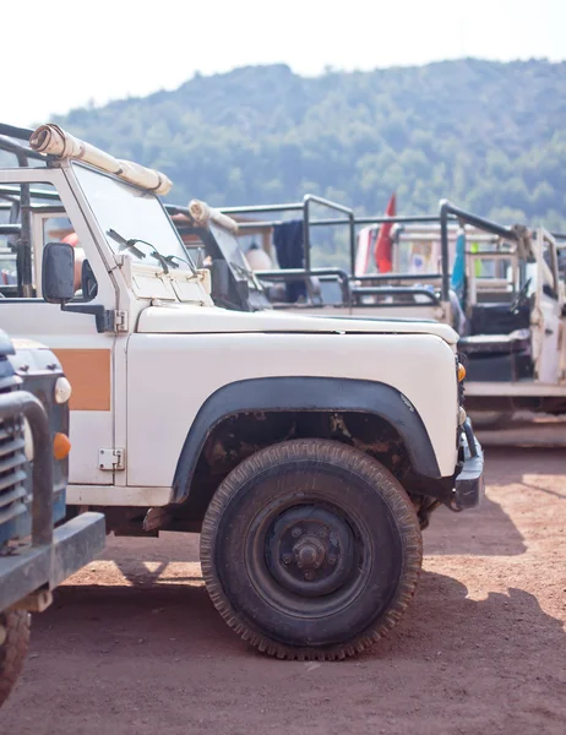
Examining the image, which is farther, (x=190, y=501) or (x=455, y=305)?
(x=455, y=305)

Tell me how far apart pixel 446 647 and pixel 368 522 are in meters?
0.68

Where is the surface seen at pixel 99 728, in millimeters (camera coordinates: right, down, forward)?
(-620, 1221, 3426)

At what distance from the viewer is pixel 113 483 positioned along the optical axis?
4246 millimetres

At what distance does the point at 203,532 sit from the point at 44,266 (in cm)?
125

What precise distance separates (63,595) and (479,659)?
2220mm

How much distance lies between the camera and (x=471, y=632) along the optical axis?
176 inches

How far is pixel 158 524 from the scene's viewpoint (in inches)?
175

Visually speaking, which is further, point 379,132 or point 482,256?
point 379,132

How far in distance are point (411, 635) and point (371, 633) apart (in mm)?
432

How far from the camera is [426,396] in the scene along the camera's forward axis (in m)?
4.09

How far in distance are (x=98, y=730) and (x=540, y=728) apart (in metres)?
1.48

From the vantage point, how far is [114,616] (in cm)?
481

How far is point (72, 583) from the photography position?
18.0 feet

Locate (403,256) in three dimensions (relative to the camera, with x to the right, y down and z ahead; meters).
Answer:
(3.81, -3.50, 32.00)

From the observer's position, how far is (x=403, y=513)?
4.07m

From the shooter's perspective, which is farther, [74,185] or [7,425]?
[74,185]

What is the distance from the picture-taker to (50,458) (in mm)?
2941

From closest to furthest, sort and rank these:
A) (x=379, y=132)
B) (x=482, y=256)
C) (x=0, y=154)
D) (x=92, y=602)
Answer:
(x=92, y=602)
(x=482, y=256)
(x=0, y=154)
(x=379, y=132)

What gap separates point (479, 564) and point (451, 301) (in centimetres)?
482

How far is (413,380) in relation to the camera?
410 centimetres

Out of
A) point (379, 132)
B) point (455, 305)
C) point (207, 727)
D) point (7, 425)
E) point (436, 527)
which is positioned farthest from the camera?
point (379, 132)

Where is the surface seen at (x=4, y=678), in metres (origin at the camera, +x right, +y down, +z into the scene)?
(-0.85, 0.94, 3.08)
